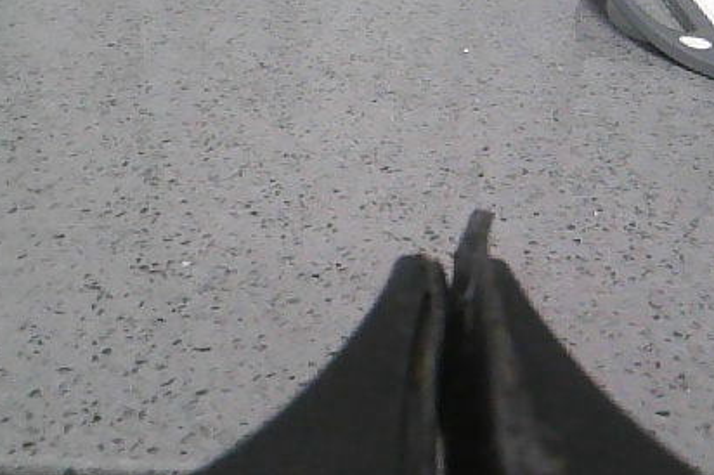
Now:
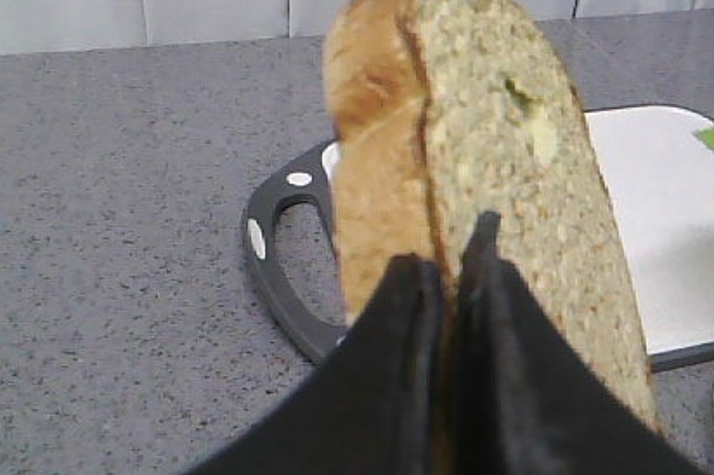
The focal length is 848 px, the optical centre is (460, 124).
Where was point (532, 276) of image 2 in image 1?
out of view
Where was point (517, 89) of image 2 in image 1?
out of view
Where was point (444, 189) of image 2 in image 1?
out of view
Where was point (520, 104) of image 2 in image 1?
out of view
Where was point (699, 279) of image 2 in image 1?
out of view
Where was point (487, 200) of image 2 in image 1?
out of view
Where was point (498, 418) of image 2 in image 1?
on the gripper
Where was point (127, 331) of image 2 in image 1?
[481, 11]
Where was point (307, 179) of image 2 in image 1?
out of view
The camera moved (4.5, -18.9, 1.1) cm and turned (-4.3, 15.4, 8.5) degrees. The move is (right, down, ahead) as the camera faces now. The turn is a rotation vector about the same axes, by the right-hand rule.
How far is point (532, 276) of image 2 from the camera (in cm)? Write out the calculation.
In image 1: out of view, so can't triangulate
Depth by eye ≈ 14.7 cm
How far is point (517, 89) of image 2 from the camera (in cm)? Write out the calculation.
In image 1: out of view, so can't triangulate
Depth by eye ≈ 16.5 cm
